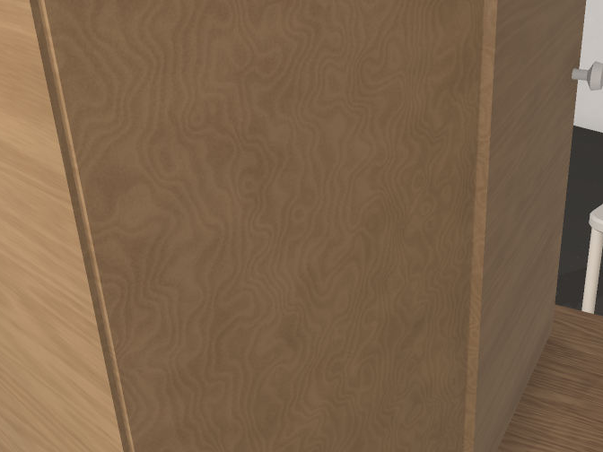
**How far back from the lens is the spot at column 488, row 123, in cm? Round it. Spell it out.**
fifty-six centimetres

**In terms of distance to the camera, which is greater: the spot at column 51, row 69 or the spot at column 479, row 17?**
the spot at column 479, row 17

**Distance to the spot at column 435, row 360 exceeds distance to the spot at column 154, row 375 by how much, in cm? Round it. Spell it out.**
twenty centimetres

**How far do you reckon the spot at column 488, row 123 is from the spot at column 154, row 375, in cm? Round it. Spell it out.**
twenty-eight centimetres

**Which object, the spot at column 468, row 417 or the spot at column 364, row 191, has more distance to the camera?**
the spot at column 468, row 417

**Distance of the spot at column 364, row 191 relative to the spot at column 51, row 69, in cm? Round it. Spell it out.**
twenty-two centimetres

